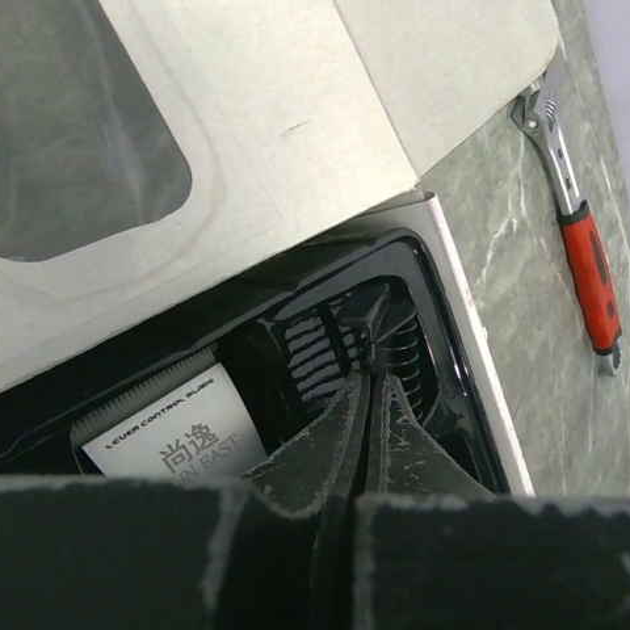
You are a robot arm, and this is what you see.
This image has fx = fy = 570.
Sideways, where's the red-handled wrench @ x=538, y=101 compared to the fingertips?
Right by 8.6 cm
